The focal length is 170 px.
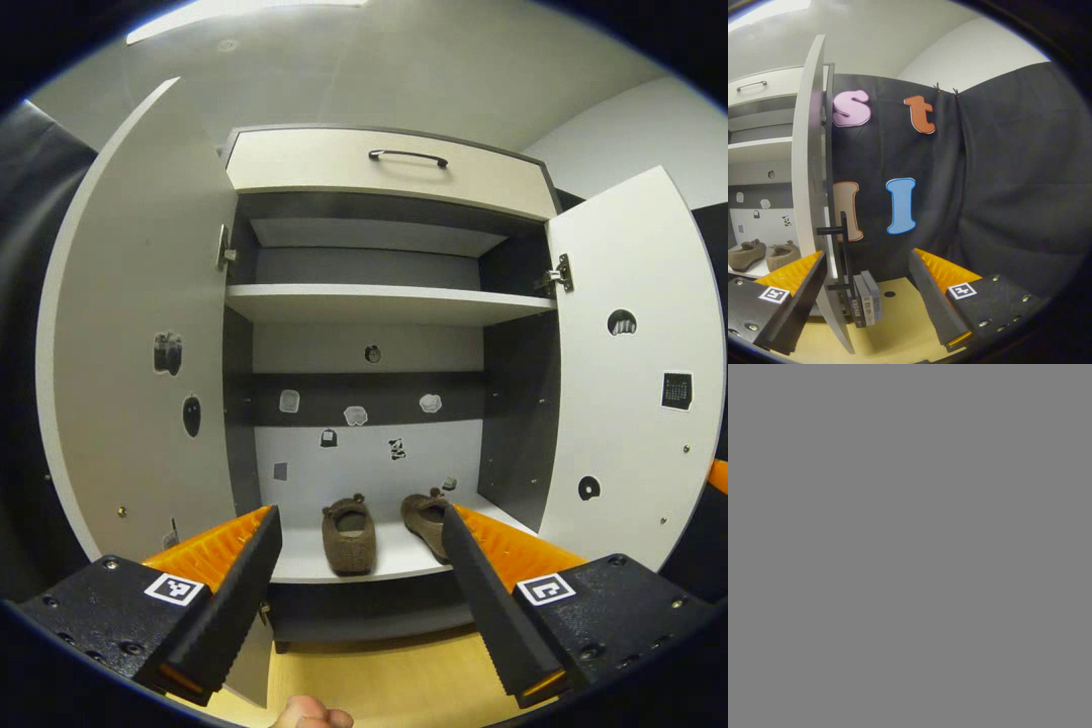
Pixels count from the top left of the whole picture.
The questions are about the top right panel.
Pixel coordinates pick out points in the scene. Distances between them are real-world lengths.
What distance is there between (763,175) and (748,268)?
0.44m

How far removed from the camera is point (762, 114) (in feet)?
1.16

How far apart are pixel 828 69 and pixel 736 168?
620 millimetres

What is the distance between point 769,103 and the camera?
312 millimetres

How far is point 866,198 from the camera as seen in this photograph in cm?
70.1

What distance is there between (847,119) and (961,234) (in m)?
0.93

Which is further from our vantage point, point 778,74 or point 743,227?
point 743,227

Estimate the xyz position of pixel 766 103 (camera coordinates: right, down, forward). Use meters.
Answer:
(-0.421, -0.296, 0.306)

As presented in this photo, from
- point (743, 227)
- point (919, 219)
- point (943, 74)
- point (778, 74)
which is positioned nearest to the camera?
point (778, 74)

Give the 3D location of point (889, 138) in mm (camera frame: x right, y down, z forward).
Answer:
(-91, -236, 759)

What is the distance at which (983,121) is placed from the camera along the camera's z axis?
880 millimetres

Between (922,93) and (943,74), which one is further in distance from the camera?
(943,74)

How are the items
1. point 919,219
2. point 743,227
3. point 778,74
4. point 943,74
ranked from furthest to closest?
point 943,74
point 919,219
point 743,227
point 778,74

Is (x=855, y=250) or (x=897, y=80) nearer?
(x=855, y=250)

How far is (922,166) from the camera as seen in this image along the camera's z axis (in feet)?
2.76

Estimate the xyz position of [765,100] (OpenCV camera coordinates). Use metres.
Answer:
(-0.410, -0.297, 0.288)

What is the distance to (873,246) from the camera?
2.339 ft

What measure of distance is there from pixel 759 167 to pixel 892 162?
24.28 inches

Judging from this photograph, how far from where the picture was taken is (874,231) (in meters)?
0.71

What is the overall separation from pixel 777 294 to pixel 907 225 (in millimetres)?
766

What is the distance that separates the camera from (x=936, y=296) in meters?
0.07

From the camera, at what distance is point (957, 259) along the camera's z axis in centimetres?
89.8

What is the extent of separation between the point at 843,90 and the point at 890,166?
1.702 ft
